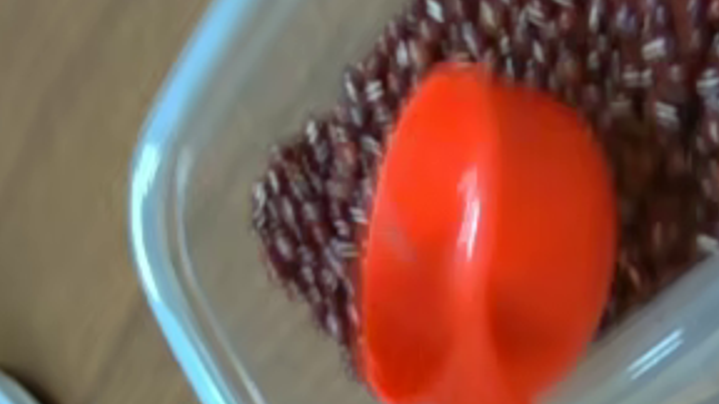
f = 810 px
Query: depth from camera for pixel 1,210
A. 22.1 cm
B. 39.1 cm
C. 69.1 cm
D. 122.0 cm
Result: B. 39.1 cm
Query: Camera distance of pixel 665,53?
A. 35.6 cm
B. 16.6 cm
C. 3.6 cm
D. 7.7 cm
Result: B. 16.6 cm
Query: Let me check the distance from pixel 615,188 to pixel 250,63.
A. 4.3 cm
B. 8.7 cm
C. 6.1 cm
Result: B. 8.7 cm
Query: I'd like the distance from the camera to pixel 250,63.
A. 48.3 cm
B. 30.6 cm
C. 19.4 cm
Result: C. 19.4 cm
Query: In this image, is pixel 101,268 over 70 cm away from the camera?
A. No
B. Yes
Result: A. No
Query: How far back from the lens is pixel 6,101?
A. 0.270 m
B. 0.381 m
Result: B. 0.381 m
